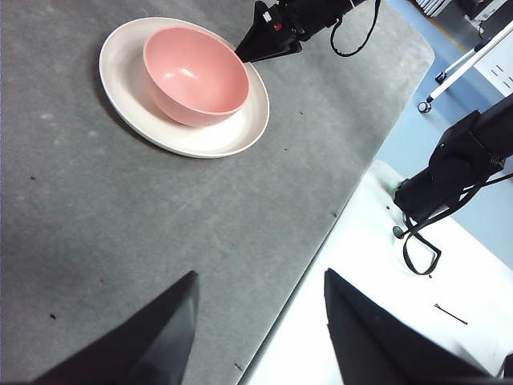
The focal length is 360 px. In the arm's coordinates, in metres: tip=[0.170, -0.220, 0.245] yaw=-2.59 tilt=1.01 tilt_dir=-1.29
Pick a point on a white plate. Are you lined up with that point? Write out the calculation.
White plate: pixel (227, 138)
Going straight down, the gripper lands at: (155, 376)
Gap right in the picture ≈ 0.041 m
Gap up in the picture ≈ 0.259 m
Picture right, in the arm's axes = (cos(yaw), sin(yaw)) = (cos(-2.59), sin(-2.59)) = (-0.852, -0.524)
Picture up, in the arm's axes = (-sin(yaw), cos(yaw)) = (0.524, -0.852)
Move = gap right · picture right + gap up · picture up = 0.041 · (-0.852, -0.524) + 0.259 · (0.524, -0.852) = (0.101, -0.242) m
Target = tip + move = (0.170, -0.220) + (0.101, -0.242) = (0.271, -0.462) m
Distance to move = √(0.101² + (-0.242)²) = 0.262 m
Lined up (within 0.02 m)? 0.262 ≥ 0.02, so no
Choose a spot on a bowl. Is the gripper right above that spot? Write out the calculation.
Bowl: pixel (198, 80)
Going straight down, the gripper lands at: (155, 376)
Gap right in the picture ≈ -0.006 m (measured in the arm's xy plane; from this camera angle, the point appears right of the landing spot)
Gap up in the picture ≈ 0.329 m
Picture right, in the arm's axes = (cos(yaw), sin(yaw)) = (cos(-2.59), sin(-2.59)) = (-0.852, -0.524)
Picture up, in the arm's axes = (-sin(yaw), cos(yaw)) = (0.524, -0.852)
Move = gap right · picture right + gap up · picture up = -0.006 · (-0.852, -0.524) + 0.329 · (0.524, -0.852) = (0.178, -0.277) m
Target = tip + move = (0.170, -0.220) + (0.178, -0.277) = (0.348, -0.497) m
Distance to move = √(0.178² + (-0.277)²) = 0.329 m
Lined up (within 0.02 m)? 0.329 ≥ 0.02, so no
